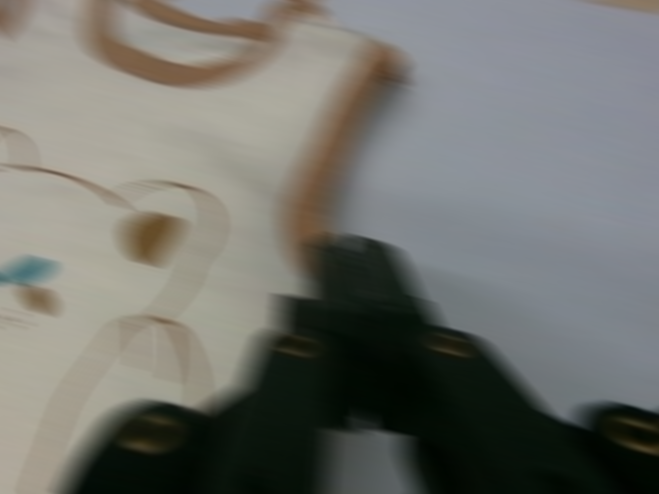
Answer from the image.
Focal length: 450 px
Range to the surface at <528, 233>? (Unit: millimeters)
160 mm

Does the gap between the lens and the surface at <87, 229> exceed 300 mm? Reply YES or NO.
NO

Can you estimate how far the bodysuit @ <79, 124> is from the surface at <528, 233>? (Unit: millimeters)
193 mm

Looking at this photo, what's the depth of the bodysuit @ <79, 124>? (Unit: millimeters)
196 mm

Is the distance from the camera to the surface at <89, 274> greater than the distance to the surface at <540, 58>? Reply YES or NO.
NO

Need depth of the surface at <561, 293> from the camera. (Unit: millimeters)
149 mm

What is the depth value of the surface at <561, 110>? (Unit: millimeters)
183 mm

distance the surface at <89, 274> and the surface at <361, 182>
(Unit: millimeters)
107 mm

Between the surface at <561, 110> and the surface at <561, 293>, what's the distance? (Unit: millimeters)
80 mm

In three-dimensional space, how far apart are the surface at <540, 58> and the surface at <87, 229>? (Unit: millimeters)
202 mm

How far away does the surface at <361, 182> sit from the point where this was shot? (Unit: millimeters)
173 mm

